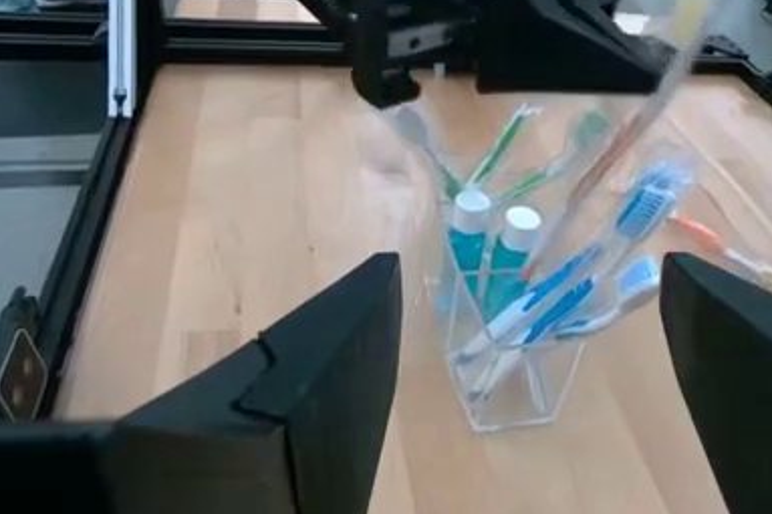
how far to the plastic-wrapped toothbrush at x=680, y=37 from the fingertips
A. 754 mm
B. 200 mm
C. 103 mm
D. 389 mm

B

Along the line the hand is pointing, how far ahead of the fingertips does the station at x=523, y=297 lie?
A. 388 mm
B. 598 mm
C. 251 mm

C

Which way, up or down in the wrist camera picture, should the jaws move so they point straight at the station at x=523, y=297?
A. up
B. down

B

